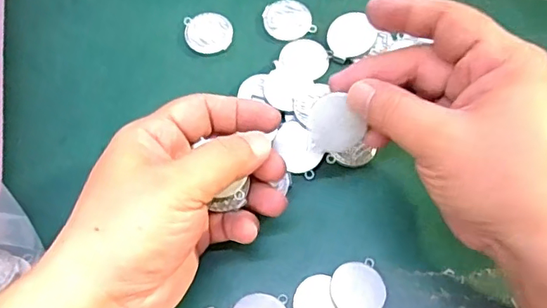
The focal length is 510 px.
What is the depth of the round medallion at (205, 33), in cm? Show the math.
Edges: (183, 33), (233, 33)
True span ≈ 3.1 cm
Span in the image = 233 − 183 = 50 px
Depth = focal length × true span / span in the image = 510 × 3.1 / 50 = 31.6 cm
